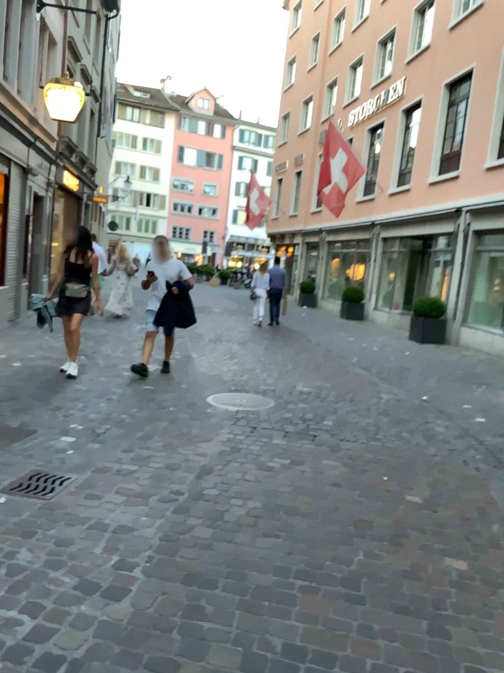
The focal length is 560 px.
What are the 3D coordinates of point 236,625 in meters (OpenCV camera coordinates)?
(-0.06, 1.11, 2.12)

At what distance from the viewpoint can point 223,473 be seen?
369 cm

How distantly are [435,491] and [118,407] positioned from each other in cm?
274

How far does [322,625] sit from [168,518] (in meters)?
1.06

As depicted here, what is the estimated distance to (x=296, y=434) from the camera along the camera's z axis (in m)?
4.86

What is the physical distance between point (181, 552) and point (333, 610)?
74 centimetres

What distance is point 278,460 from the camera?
4.07m

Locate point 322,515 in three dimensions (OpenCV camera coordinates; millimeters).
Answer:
(404, 1046, 3170)

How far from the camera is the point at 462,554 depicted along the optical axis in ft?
9.51

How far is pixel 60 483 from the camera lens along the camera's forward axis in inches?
129

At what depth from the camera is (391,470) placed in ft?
13.3

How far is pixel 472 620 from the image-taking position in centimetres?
233

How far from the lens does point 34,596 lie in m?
2.17

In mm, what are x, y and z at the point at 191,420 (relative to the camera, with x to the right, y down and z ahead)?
(-517, 794, 4895)

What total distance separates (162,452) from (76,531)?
1.30 metres

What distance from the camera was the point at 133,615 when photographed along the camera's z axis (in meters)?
2.12
